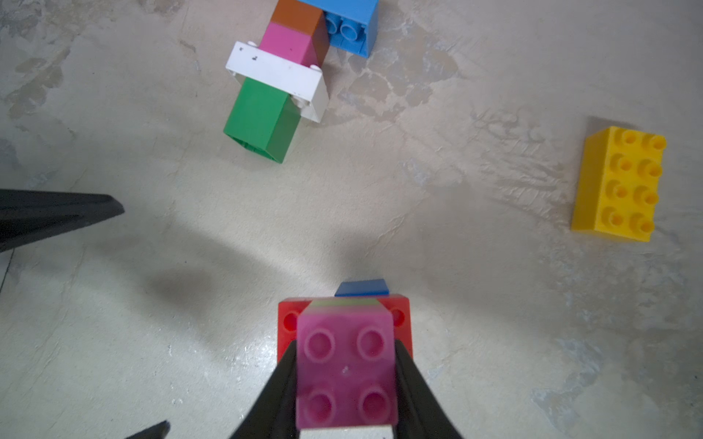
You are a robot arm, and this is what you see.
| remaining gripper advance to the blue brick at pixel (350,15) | 0.140 m. |
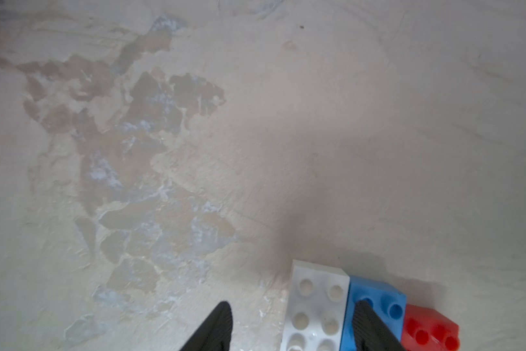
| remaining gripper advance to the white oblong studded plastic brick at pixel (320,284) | 0.025 m. |
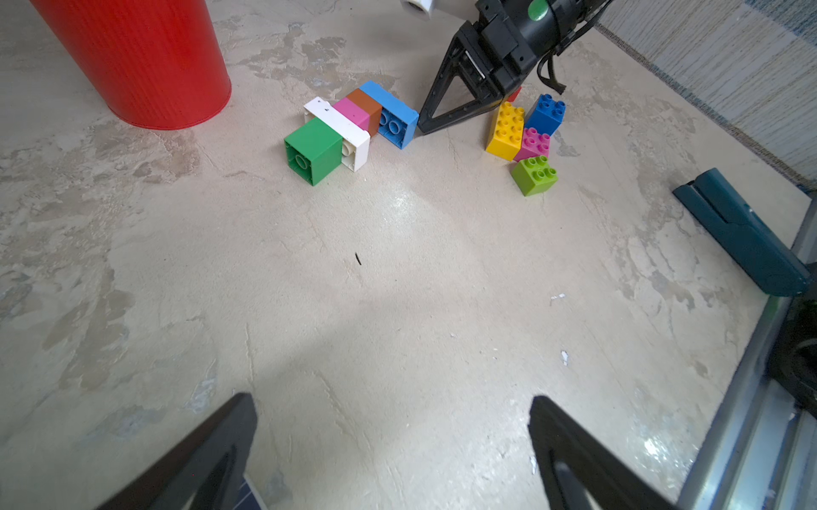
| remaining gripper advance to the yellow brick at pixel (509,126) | 0.283 m. |
